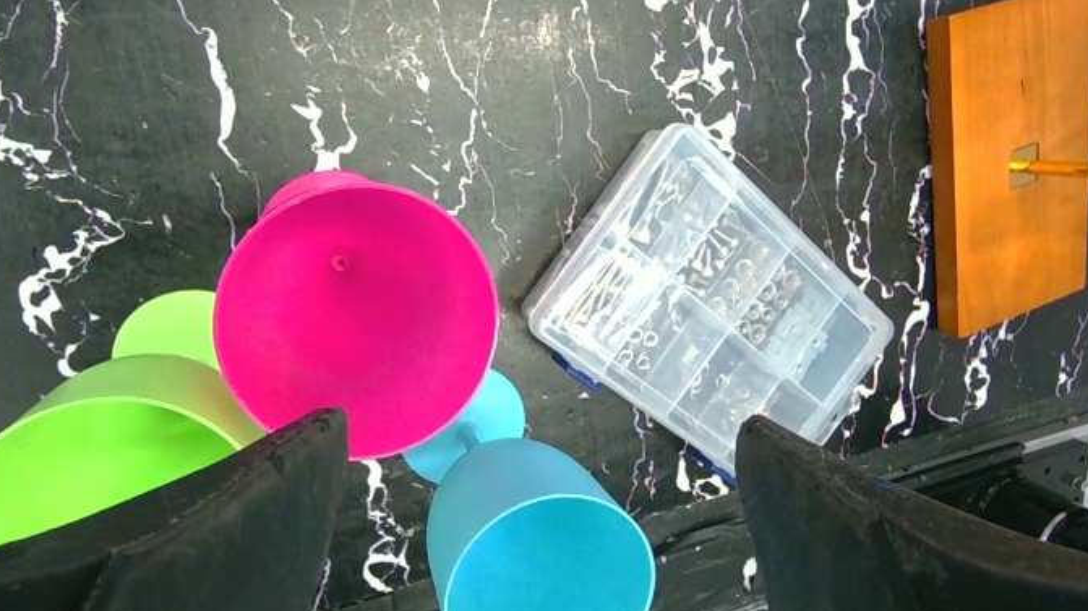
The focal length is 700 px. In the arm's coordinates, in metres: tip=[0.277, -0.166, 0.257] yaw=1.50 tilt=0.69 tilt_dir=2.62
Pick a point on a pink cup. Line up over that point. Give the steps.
Pink cup: pixel (354, 302)
Where the gripper would land: (443, 321)
Gap right in the picture ≈ -0.025 m
Gap up in the picture ≈ -0.005 m (measured in the arm's xy plane; from this camera angle, the point appears above the landing spot)
Picture right, in the arm's axes = (cos(yaw), sin(yaw)) = (cos(1.50), sin(1.50)) = (0.071, 0.997)
Picture up, in the arm's axes = (-sin(yaw), cos(yaw)) = (-0.997, 0.071)
Move = gap right · picture right + gap up · picture up = -0.025 · (0.071, 0.997) + (-0.005) · (-0.997, 0.071) = (0.003, -0.025) m
Goal = tip + move = (0.277, -0.166) + (0.003, -0.025) = (0.280, -0.191) m
Distance to move = √(0.003² + (-0.025)²) = 0.025 m
Already lined up (within 0.02 m)? 0.025 ≥ 0.02, so no
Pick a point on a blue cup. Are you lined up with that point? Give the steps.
Blue cup: pixel (540, 555)
Where the gripper would land: (443, 321)
Gap right in the picture ≈ 0.045 m
Gap up in the picture ≈ -0.118 m
Picture right, in the arm's axes = (cos(yaw), sin(yaw)) = (cos(1.50), sin(1.50)) = (0.071, 0.997)
Picture up, in the arm's axes = (-sin(yaw), cos(yaw)) = (-0.997, 0.071)
Move = gap right · picture right + gap up · picture up = 0.045 · (0.071, 0.997) + (-0.118) · (-0.997, 0.071) = (0.121, 0.036) m
Goal = tip + move = (0.277, -0.166) + (0.121, 0.036) = (0.398, -0.130) m
Distance to move = √(0.121² + 0.036²) = 0.126 m
Lined up (within 0.02 m)? 0.126 ≥ 0.02, so no
